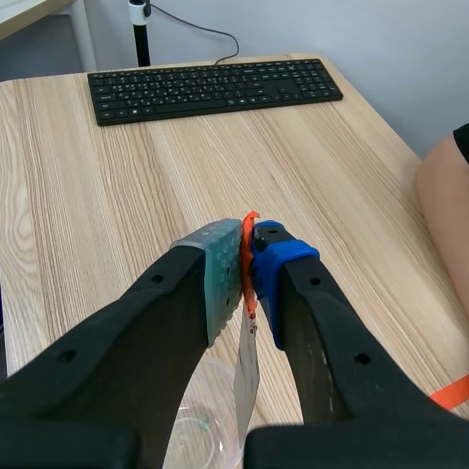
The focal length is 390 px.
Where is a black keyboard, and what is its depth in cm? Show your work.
Pixel: (215, 87)
Opposite edges: (92, 99), (333, 79)
Apparent size = sqrt((333 - 92)^2 + (99 - 79)^2) = 242 px
Actual size ≈ 40.6 cm
Depth = focal length * actual size / apparent size = 390 * 40.6 / 242 = 65.4 cm
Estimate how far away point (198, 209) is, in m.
0.501
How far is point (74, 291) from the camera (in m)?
0.408
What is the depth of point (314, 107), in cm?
67.6
